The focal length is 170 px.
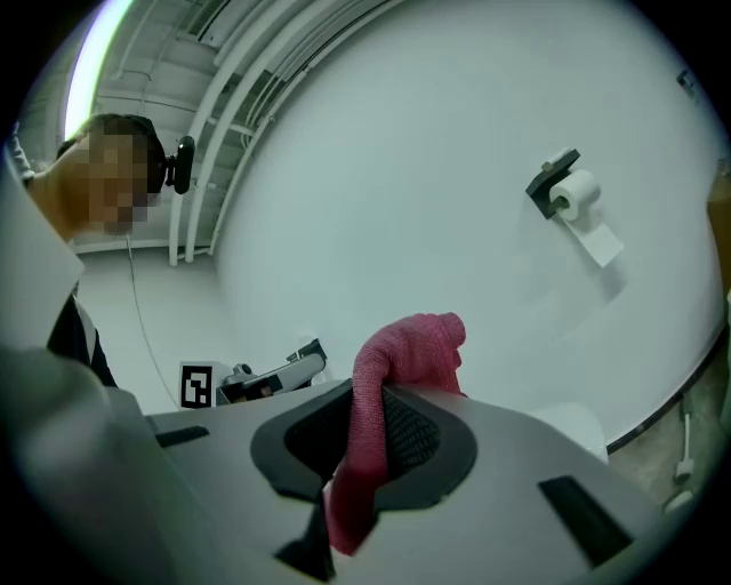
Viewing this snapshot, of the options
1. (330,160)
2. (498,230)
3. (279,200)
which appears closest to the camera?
(498,230)

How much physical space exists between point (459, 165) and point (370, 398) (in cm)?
61.0

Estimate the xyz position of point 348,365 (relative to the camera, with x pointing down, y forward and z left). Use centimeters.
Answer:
(31.1, 72.0, 8.0)

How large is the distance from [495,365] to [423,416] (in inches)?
21.14

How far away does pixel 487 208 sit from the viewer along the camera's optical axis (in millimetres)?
394

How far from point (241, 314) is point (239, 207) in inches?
35.65

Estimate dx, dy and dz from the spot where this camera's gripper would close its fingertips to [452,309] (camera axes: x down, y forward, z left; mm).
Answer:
(-8, 376, -262)

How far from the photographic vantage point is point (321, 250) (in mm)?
716

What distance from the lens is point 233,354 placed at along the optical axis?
1367mm

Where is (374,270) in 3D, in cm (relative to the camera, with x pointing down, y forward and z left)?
(-8.3, 60.0, -2.4)

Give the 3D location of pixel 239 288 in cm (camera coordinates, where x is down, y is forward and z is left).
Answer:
(-4.5, 124.7, 106.5)

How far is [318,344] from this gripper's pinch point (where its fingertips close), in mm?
741

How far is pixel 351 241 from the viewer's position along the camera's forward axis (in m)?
0.63

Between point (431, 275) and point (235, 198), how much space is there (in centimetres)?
169.9

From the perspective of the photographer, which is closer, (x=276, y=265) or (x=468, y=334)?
(x=468, y=334)

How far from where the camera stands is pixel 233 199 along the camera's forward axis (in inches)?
46.84

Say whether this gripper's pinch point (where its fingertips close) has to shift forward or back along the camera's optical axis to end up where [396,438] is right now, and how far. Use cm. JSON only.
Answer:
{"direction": "back", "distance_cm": 2.8}

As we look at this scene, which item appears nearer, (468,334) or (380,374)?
(380,374)

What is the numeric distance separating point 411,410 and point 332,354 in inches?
29.35

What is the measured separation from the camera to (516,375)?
15.46 inches

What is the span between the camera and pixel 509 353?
1.324ft

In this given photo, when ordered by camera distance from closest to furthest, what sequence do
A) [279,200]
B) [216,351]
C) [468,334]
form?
1. [468,334]
2. [279,200]
3. [216,351]

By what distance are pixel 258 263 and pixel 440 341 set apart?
1.21 metres

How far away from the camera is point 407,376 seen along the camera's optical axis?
0.352 ft

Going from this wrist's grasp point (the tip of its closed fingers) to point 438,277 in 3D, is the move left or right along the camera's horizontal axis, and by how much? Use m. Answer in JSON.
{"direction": "right", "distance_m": 0.219}

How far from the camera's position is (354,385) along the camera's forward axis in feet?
0.32

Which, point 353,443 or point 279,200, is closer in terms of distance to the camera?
point 353,443
